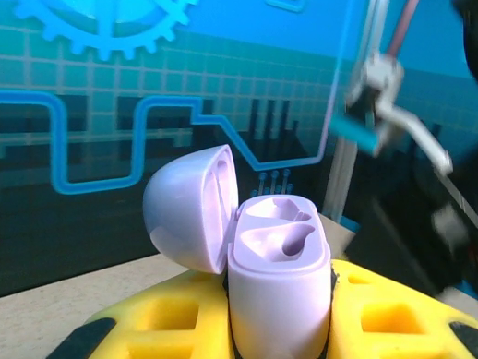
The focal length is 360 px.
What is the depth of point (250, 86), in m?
0.710
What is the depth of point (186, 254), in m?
0.068
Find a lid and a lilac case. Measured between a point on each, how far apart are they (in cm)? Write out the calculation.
Lid: at (190, 201), depth ≈ 6.5 cm
Lilac case: at (268, 240), depth ≈ 7.2 cm
Offset in the image plane ≈ 1.7 cm
Depth offset = 7.2 - 6.5 = 0.7 cm
Distance = sqrt(offset in the image plane^2 + depth offset^2) = sqrt(1.7^2 + 0.7^2) = 1.8 cm
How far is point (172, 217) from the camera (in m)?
0.066
